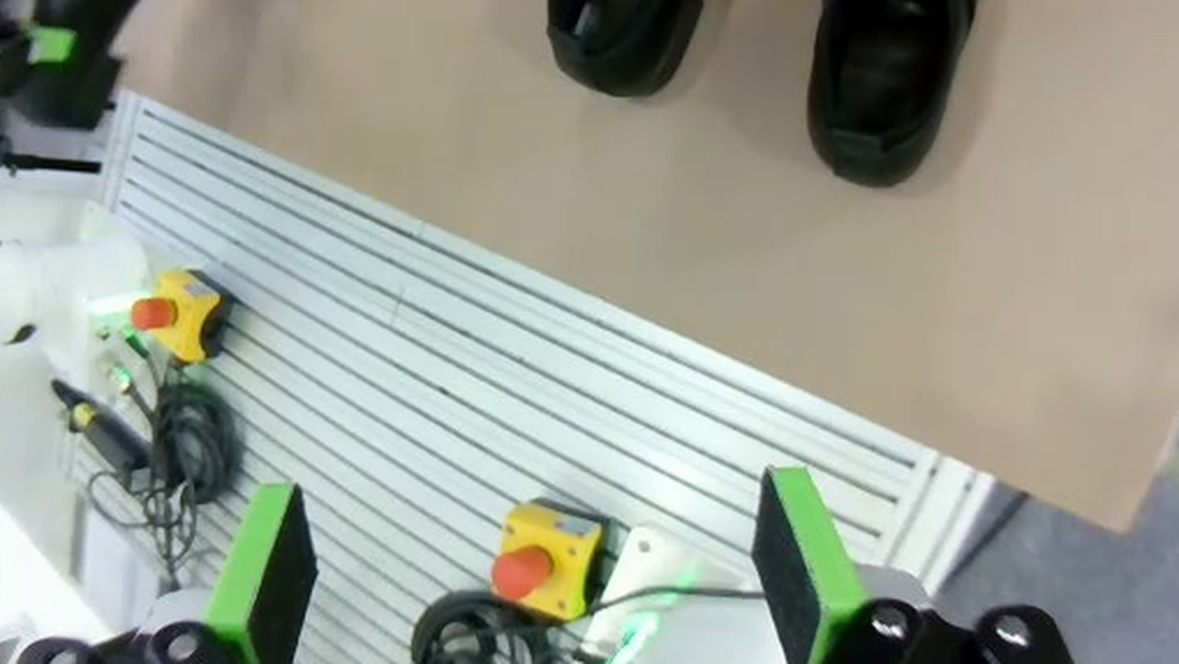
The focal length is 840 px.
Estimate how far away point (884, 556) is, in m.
0.570
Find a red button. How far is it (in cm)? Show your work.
Location: (523, 572)
Endpoints: (493, 586), (549, 558)
Size in pixels = √((549 - 493)² + (586 - 558)²) = 63 px
Real size ≈ 4.9 cm
Distance from the camera = focal length × real size / size in pixels = 840 × 4.9 / 63 = 65.3 cm
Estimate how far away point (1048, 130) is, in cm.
40.2
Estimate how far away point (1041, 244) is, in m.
0.407
